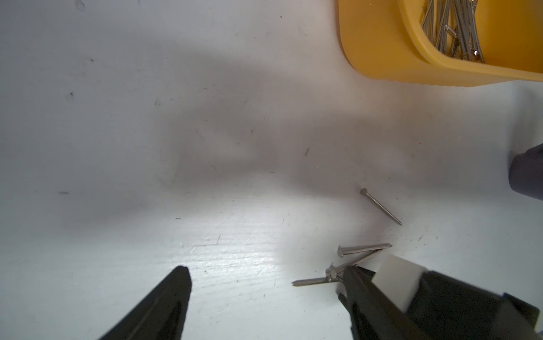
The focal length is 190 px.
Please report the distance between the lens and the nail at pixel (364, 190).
192 mm
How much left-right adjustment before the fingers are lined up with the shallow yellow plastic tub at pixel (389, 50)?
84 mm to the right
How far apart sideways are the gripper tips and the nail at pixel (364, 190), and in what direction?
97 mm to the right
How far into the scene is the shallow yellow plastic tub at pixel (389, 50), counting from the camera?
132 mm
